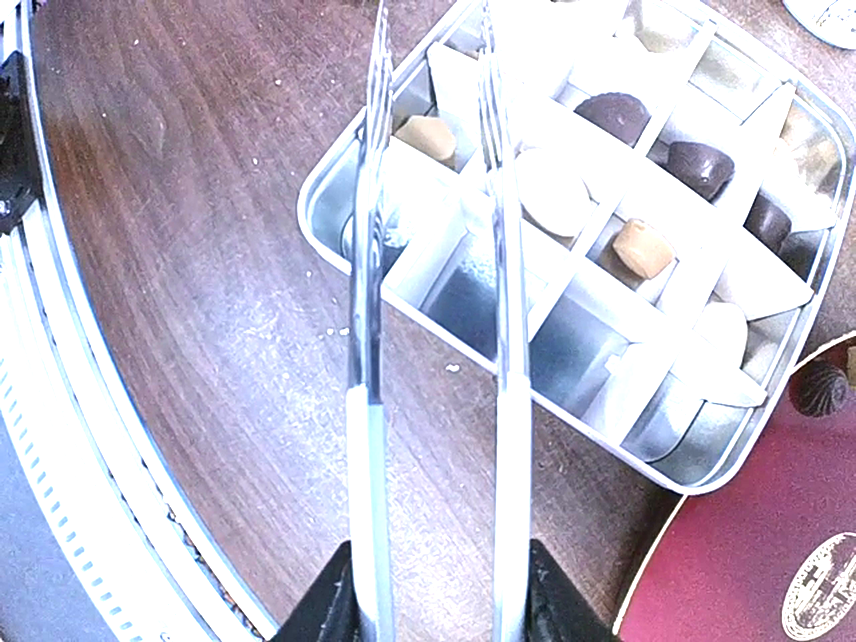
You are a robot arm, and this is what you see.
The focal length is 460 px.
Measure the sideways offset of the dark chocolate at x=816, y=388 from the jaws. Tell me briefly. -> Estimate: 181 millimeters to the right.
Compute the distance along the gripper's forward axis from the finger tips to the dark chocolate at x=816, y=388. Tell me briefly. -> Around 73 millimeters to go.
